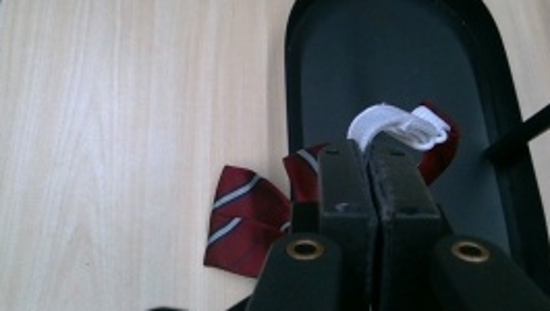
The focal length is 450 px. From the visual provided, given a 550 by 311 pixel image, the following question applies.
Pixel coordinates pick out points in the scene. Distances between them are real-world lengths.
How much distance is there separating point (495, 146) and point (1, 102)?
33.1cm

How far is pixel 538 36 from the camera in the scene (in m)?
0.34

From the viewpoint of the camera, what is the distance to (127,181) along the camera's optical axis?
29.9 centimetres

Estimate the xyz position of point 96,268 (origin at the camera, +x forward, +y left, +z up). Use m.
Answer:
(0.283, 0.106, -0.068)

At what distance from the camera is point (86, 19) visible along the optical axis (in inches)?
13.14

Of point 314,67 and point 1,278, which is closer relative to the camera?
point 1,278

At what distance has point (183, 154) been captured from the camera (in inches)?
12.01

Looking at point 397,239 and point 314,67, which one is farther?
point 314,67

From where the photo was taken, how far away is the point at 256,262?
27.6 centimetres

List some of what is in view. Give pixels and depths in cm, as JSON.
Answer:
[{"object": "red wing", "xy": [239, 210], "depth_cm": 28.4}]

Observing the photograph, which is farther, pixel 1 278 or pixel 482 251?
pixel 1 278

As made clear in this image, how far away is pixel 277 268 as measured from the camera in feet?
0.22

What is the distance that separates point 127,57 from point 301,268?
0.29 m

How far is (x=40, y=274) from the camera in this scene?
11.07 inches

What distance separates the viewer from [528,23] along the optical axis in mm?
341

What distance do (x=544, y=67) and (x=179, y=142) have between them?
0.915 ft

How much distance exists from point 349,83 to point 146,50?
0.481ft

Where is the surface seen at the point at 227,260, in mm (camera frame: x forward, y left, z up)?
(279, 28, -63)
